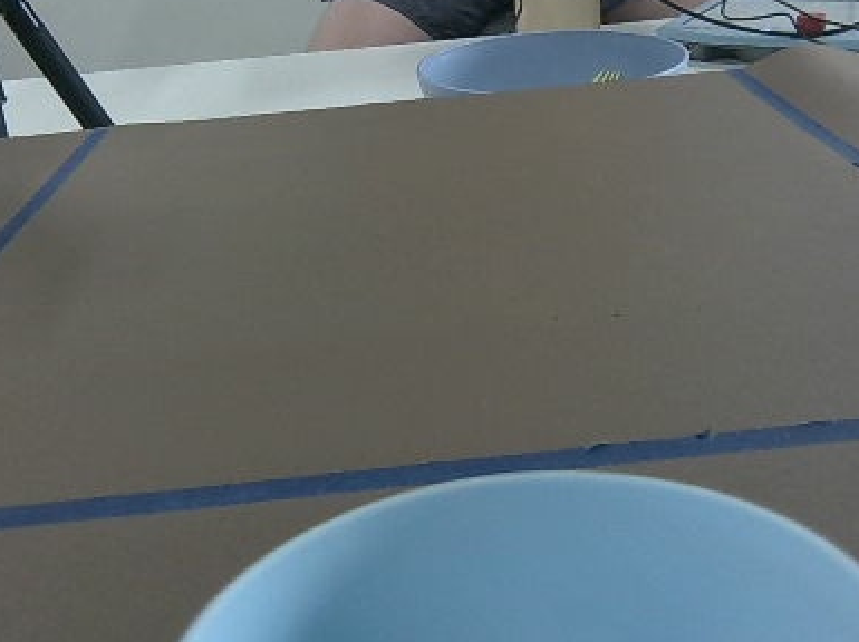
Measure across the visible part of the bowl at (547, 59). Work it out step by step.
True size ≈ 19.7 cm
Opposite edges: (417, 71), (682, 46)
Size in pixels = √((682 − 417)² + (71 − 46)²) = 266 px
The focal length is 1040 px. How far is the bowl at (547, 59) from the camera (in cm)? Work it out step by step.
Distance from the camera = focal length × true size ÷ size in pixels = 1040 × 19.7 ÷ 266 = 77.0 cm
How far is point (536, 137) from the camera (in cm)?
56.3
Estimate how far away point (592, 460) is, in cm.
28.3
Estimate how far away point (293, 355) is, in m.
0.352
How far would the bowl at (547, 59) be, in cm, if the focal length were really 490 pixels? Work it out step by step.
Distance from the camera = focal length × true size ÷ size in pixels = 490 × 19.7 ÷ 266 = 36.3 cm
